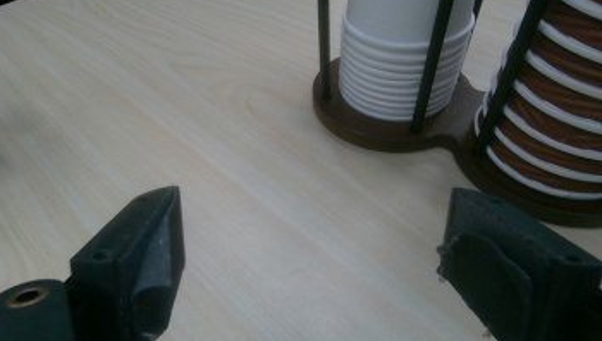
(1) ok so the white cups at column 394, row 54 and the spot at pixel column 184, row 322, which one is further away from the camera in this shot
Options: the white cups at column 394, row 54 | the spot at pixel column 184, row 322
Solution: the white cups at column 394, row 54
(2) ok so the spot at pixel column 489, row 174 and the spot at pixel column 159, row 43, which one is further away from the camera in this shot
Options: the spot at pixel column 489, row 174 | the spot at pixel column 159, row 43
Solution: the spot at pixel column 159, row 43
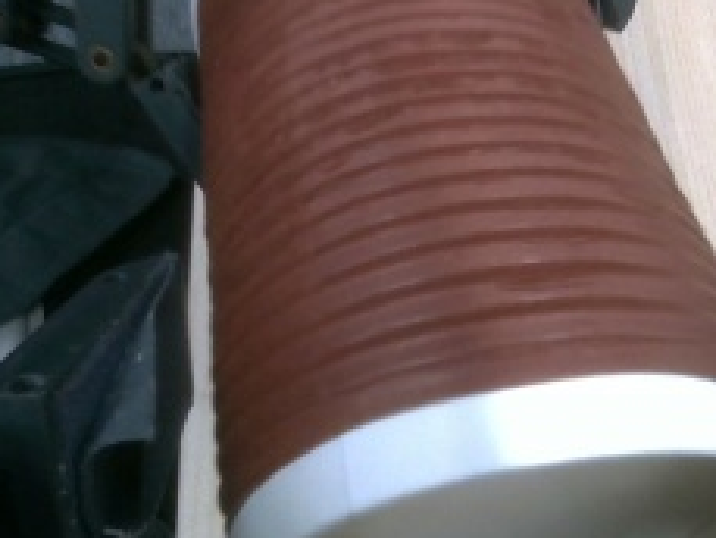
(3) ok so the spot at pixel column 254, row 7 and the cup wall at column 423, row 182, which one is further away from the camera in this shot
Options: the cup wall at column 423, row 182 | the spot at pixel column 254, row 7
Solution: the spot at pixel column 254, row 7
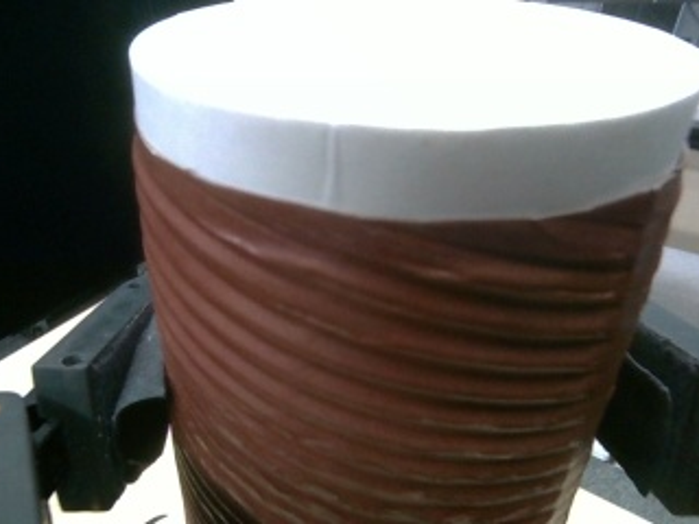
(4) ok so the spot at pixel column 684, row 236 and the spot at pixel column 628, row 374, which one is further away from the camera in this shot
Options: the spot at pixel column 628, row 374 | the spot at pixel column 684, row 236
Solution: the spot at pixel column 684, row 236
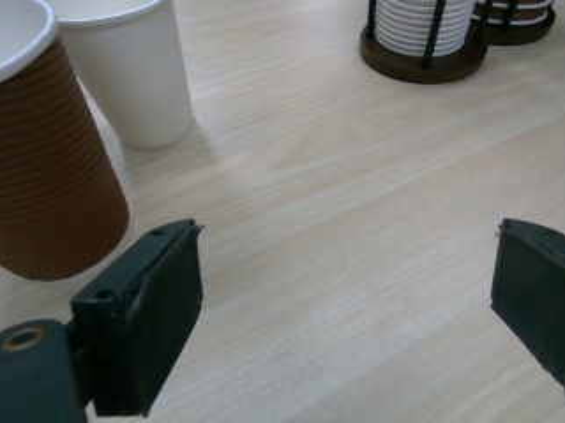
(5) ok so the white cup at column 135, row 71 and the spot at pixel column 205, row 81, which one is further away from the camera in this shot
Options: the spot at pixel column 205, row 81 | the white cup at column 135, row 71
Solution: the spot at pixel column 205, row 81
